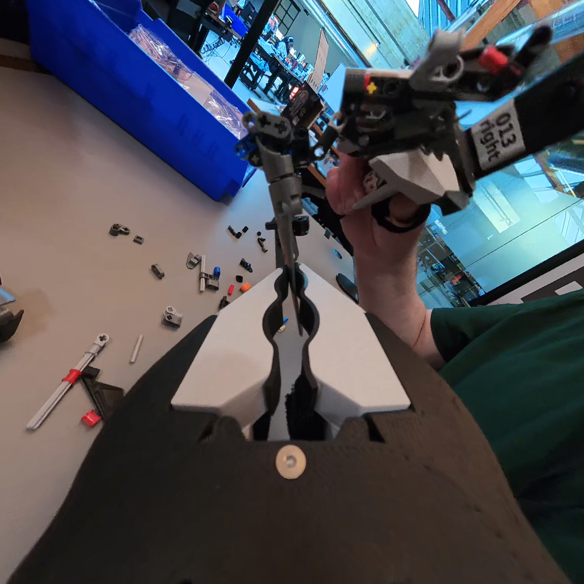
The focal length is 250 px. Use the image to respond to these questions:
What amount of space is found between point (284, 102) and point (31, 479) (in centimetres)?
617.3

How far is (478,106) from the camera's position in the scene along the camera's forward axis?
3.847 m

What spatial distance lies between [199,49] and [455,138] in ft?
13.391

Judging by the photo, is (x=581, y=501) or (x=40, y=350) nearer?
(x=40, y=350)

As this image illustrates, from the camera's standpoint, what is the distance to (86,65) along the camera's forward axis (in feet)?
0.979

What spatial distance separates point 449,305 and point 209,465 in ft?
16.291

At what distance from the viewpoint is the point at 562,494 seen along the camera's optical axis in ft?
0.625

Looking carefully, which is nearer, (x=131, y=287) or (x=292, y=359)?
(x=131, y=287)

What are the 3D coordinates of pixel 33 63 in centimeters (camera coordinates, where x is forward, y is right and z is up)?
(29.9, -31.6, 27.9)

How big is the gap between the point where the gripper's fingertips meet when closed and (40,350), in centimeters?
17.0

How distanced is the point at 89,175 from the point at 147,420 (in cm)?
31.2

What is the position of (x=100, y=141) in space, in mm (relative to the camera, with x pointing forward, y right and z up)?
(300, -235, 184)

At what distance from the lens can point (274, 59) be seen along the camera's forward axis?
4466 mm

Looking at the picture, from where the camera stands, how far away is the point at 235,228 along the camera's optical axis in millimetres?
394

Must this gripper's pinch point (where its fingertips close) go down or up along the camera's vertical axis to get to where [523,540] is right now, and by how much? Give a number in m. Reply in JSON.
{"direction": "down", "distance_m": 0.059}

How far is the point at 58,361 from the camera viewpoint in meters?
0.160

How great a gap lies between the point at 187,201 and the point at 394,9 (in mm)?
6513

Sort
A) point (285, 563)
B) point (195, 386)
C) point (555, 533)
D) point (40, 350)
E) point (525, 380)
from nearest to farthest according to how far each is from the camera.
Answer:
1. point (285, 563)
2. point (195, 386)
3. point (40, 350)
4. point (555, 533)
5. point (525, 380)

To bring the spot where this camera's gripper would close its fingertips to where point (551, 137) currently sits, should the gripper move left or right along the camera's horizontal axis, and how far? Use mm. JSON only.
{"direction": "right", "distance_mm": 180}

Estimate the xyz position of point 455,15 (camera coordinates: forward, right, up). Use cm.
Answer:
(386.8, 257.6, 436.3)

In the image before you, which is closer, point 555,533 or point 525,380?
point 555,533

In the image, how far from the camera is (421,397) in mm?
65

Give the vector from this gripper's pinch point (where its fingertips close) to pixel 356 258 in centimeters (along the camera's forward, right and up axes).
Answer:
(14.7, 7.8, 2.5)

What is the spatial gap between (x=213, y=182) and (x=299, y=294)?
1.066 ft

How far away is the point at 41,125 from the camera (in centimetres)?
25.5

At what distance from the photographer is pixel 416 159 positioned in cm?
12.5

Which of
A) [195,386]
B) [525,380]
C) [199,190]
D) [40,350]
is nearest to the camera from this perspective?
[195,386]
